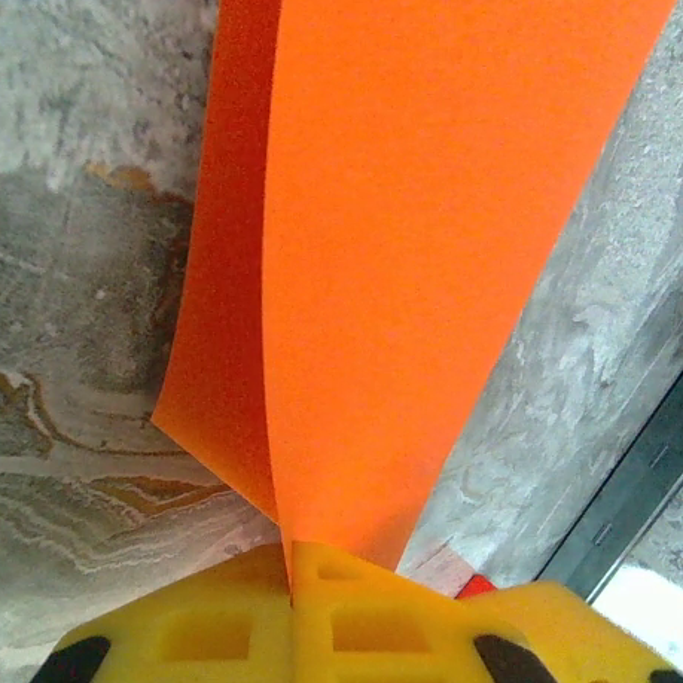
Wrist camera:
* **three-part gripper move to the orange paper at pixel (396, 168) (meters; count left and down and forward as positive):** (-0.016, -0.060, 0.020)
